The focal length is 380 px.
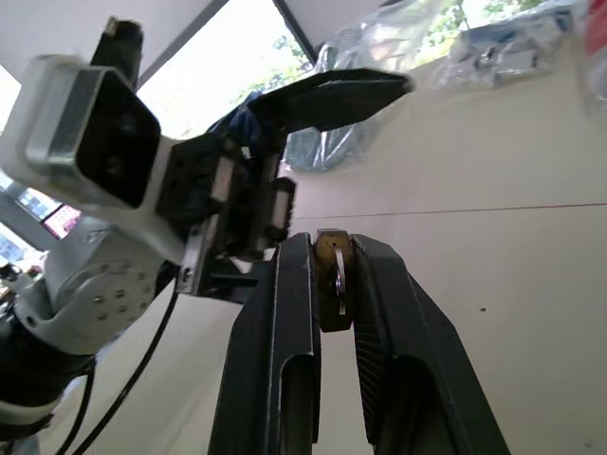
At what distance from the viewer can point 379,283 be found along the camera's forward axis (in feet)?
0.234

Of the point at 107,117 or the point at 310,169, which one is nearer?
the point at 107,117

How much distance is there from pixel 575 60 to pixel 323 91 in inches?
13.71

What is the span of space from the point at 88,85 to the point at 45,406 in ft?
0.611

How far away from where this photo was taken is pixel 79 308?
18.6 centimetres

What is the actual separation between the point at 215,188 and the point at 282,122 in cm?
4.3

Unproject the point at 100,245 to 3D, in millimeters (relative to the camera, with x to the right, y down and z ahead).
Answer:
(-97, 9, 181)

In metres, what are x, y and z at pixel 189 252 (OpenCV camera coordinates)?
(-0.041, 0.010, 0.141)

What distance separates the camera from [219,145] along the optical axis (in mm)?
147

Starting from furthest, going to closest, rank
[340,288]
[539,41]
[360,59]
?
[360,59] → [539,41] → [340,288]

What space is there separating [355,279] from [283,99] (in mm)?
88

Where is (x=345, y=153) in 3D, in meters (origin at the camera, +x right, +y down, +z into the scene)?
(0.066, -0.103, 0.522)

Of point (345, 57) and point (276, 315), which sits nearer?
point (276, 315)

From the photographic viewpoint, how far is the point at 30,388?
19.4 cm

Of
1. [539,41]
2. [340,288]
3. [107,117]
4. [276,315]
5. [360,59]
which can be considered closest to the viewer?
[276,315]

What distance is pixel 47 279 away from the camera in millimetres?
188

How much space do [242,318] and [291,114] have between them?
0.105 metres

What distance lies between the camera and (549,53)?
381 millimetres

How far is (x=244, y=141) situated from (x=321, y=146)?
1.178ft

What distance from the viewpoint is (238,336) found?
6.5cm

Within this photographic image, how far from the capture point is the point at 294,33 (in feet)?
3.111

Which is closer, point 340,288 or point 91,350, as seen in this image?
point 340,288

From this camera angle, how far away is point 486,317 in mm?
218
